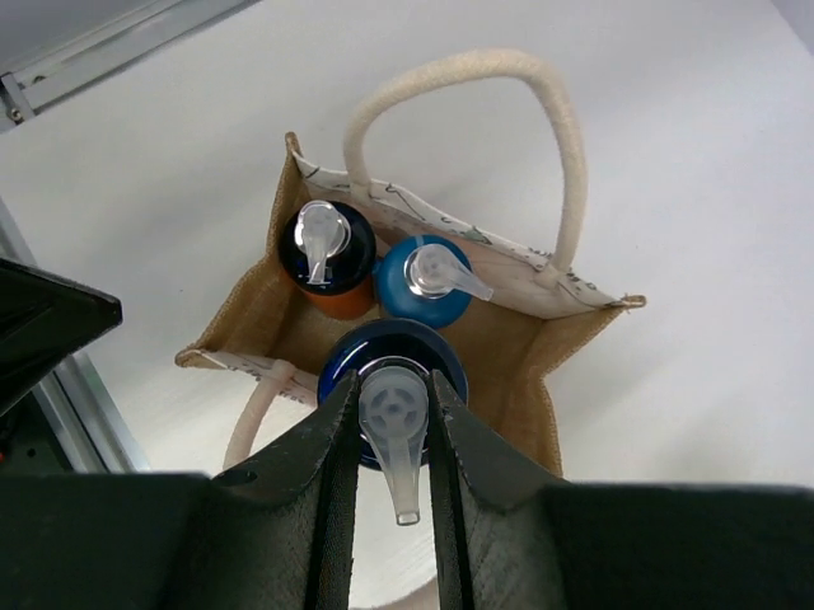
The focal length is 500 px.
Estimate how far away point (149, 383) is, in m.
0.394
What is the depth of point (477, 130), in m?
0.441
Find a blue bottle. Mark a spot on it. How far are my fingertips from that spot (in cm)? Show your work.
Where the fingertips would meet: pixel (394, 377), depth ≈ 14.9 cm
Blue bottle: pixel (427, 285), depth ≈ 24.9 cm
Forward = object depth - fingertip depth = 24.9 - 14.9 = 10.0 cm
Right of the fingertips ≈ 1.4 cm
Down from the fingertips ≈ -3.2 cm
Total distance = sqrt(forward^2 + right^2 + down^2) = sqrt(10.0^2 + 1.4^2 + (-3.2)^2) = 10.6 cm
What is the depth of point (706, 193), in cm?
44.4
